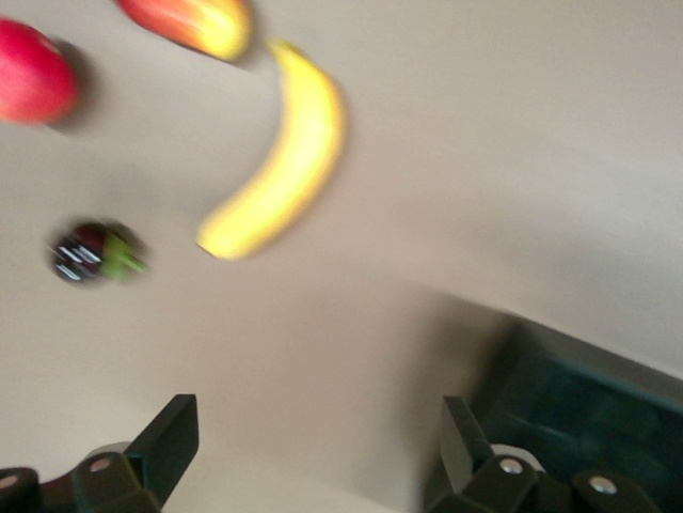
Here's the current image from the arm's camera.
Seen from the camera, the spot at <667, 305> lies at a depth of 36.3 cm.
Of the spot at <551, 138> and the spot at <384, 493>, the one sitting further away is the spot at <384, 493>.
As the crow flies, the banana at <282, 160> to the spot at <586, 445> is 39.8 cm.
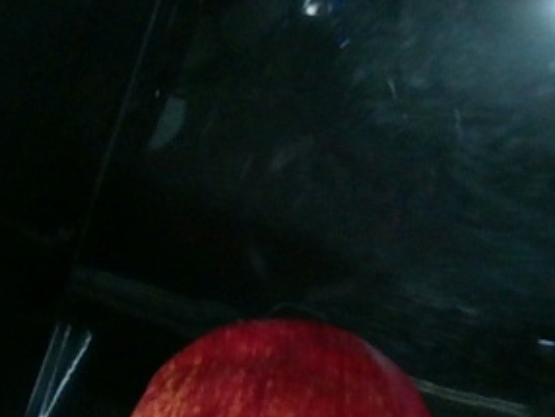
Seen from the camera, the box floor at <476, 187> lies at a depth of 22.3 cm.
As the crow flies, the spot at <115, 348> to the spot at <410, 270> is 10.1 cm.
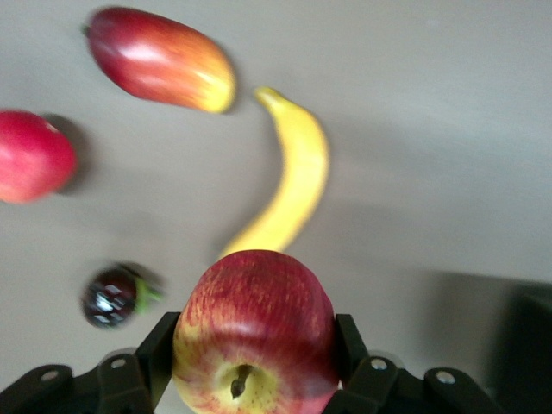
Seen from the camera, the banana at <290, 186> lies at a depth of 30.9 cm.
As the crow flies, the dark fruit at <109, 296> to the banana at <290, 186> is 20.6 cm.
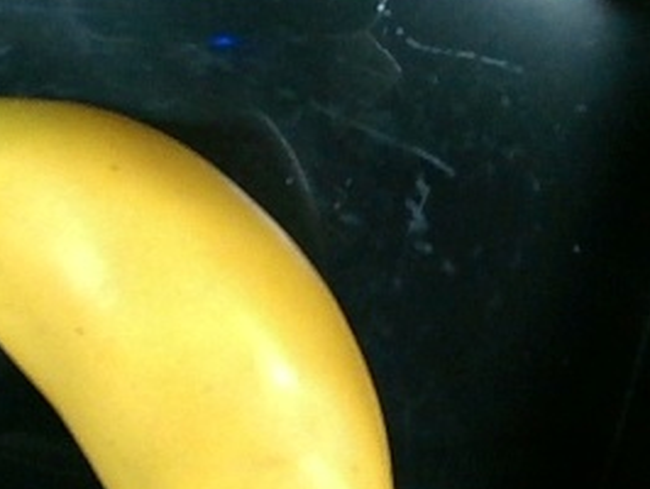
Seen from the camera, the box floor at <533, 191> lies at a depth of 19.2 cm.
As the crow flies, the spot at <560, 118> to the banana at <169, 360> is 10.7 cm.
